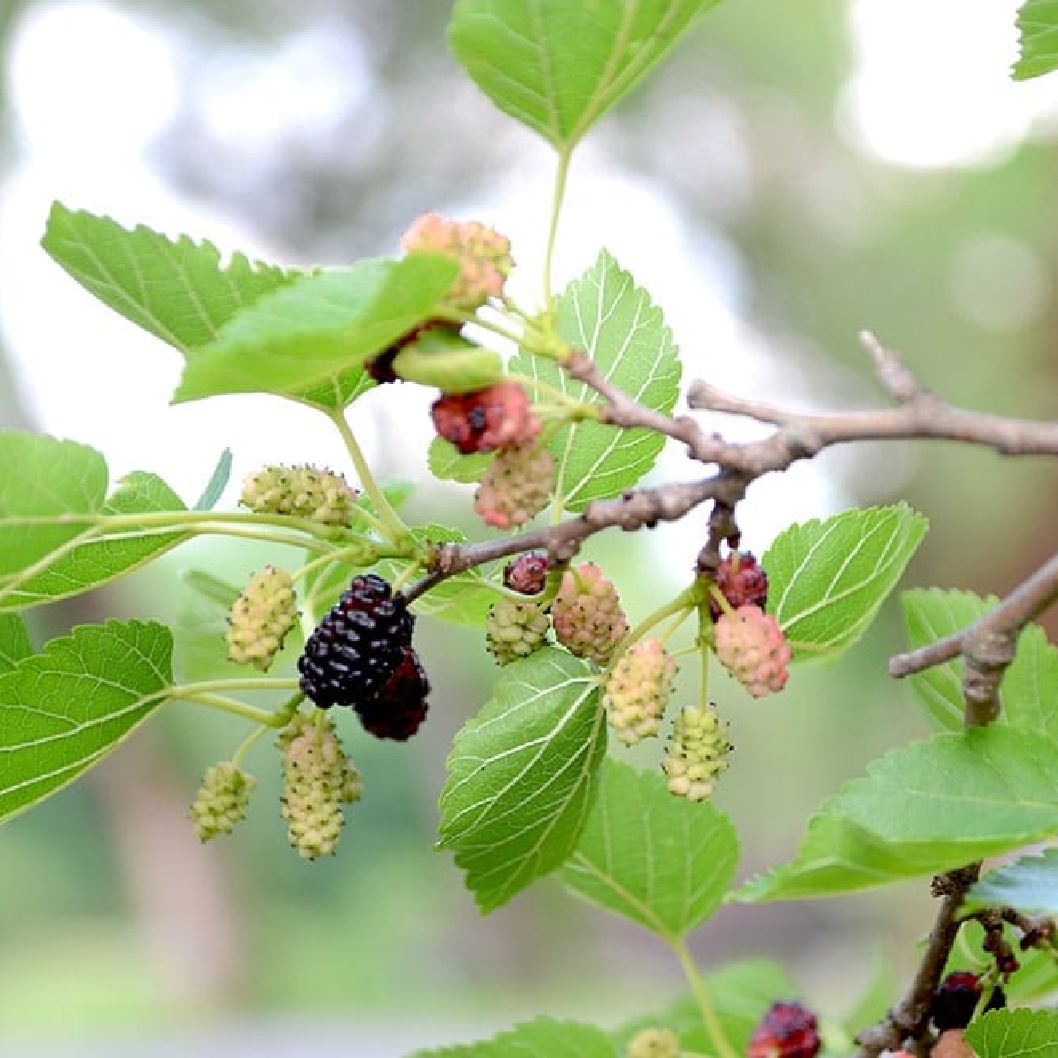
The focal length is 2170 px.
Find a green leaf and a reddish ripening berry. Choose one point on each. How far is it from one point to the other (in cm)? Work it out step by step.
Green leaf: at (927, 814), depth ~ 30.2 cm
Reddish ripening berry: at (486, 417), depth ~ 31.0 cm
Gap across the image ~ 8.3 cm
Depth gap = 31.0 - 30.2 = 0.8 cm
Distance = sqrt(gap across the image**2 + depth gap**2) = sqrt(8.3**2 + 0.8**2) = 8.3 cm
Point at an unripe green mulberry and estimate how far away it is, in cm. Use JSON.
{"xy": [315, 783], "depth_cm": 34.6}
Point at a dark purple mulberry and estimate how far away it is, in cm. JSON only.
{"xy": [355, 644], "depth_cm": 32.9}
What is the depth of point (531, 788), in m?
0.354
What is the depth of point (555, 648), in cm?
35.1
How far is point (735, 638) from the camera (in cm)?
32.5
